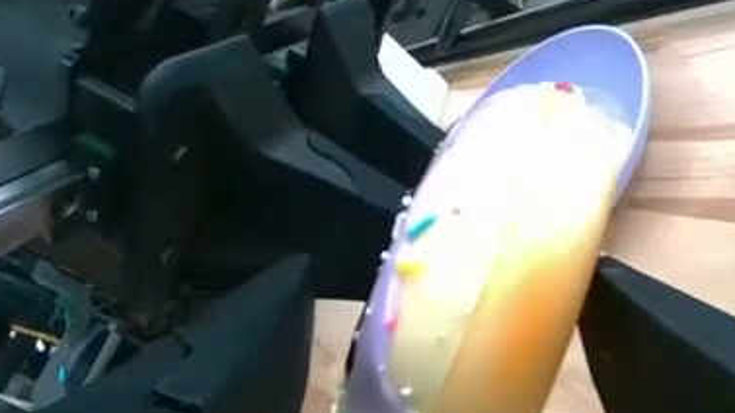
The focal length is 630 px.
What distance is the spot at pixel (420, 4) from the camera at? Answer in a sentence.
Answer:
Its depth is about 375.4 cm.
What distance is the spot at pixel (340, 207) from the camera at? Answer in a sentence.
Answer:
Its depth is about 13.0 cm.
What distance is the spot at pixel (556, 277) from the camera at? Answer in a sentence.
Answer:
Its depth is about 8.6 cm.
What distance is the spot at pixel (716, 88) from the camera at? Answer in a sentence.
Answer:
Its depth is about 32.9 cm.
What distance is the spot at pixel (599, 337) from the camera at? Answer in a sentence.
Answer:
Its depth is about 9.5 cm.
